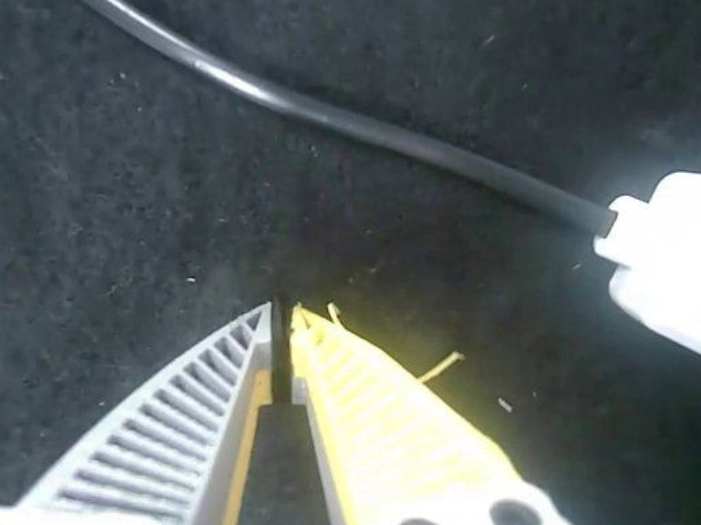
| lens-to-pixel (x=212, y=374) distance | 10.1 cm |
| depth order pixel (x=357, y=487) vs pixel (x=176, y=45) - farther | pixel (x=176, y=45) |
| pixel (x=68, y=477) depth from viewpoint | 8.0 cm |
| closer: pixel (x=382, y=323) or pixel (x=170, y=490) | pixel (x=170, y=490) |
| camera range to pixel (x=386, y=379) | 9.8 cm |
